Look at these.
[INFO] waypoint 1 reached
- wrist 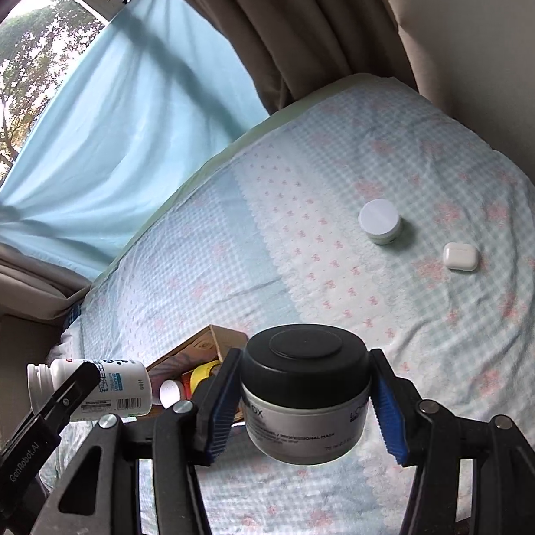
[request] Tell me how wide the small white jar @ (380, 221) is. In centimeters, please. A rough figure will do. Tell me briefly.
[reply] Close to 8 centimetres.
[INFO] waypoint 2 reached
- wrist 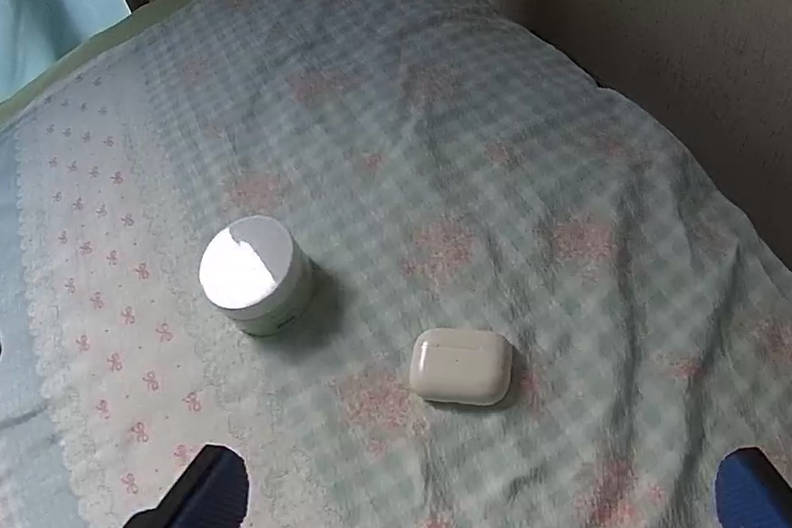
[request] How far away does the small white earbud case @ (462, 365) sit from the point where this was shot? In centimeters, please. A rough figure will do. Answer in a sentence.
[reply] It's roughly 32 centimetres from the lens.
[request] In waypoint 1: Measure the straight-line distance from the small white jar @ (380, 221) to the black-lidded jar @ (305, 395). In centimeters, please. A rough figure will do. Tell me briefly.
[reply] approx 38 centimetres
